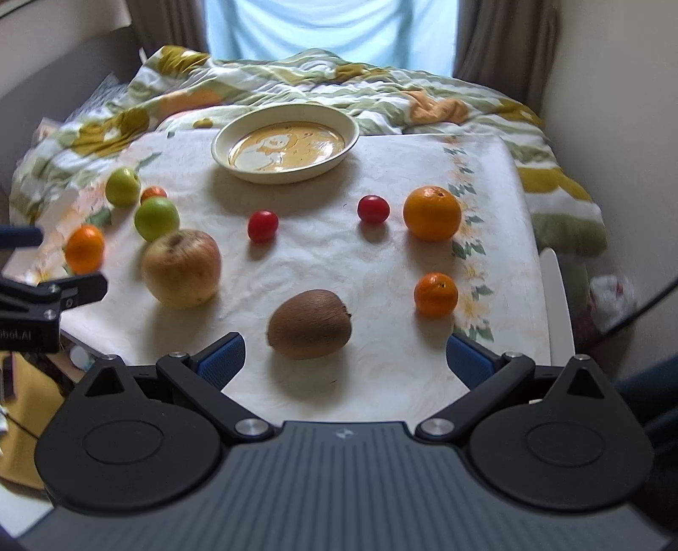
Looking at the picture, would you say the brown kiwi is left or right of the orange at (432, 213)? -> Left.
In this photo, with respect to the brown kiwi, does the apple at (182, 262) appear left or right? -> Left.
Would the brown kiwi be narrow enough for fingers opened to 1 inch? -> Nope.
